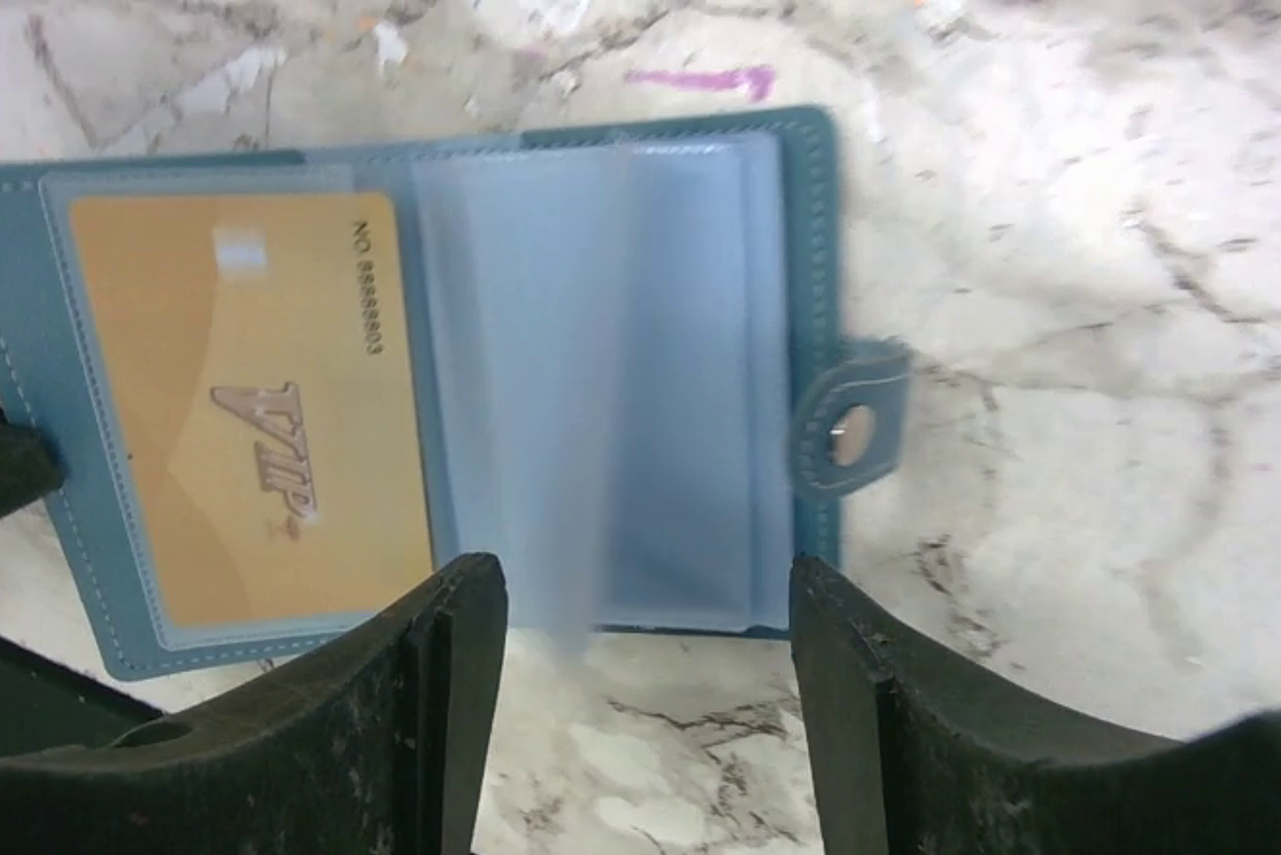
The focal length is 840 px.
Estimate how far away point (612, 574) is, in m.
0.18
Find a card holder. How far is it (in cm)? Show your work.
Pixel: (608, 271)
Edge pixels: (30, 424), (865, 366)
Apparent size = √((865 - 30)² + (424 - 366)²) = 837 px
Actual size ≈ 15.4 cm
Distance = focal length · actual size / apparent size = 840 · 15.4 / 837 = 15.5 cm
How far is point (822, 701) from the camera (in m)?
0.11
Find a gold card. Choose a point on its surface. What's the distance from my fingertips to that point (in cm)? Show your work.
Where the fingertips would meet: at (642, 575), depth ≈ 14.9 cm
Gold card: at (244, 284), depth ≈ 15.1 cm
Ahead = object depth - fingertip depth = 15.1 - 14.9 = 0.2 cm
Right of the fingertips ≈ -7.2 cm
Down from the fingertips ≈ -5.2 cm
Total distance = √(ahead² + right² + down²) = √(0.2² + (-7.2)² + (-5.2)²) = 8.9 cm
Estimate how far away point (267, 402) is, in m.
0.16
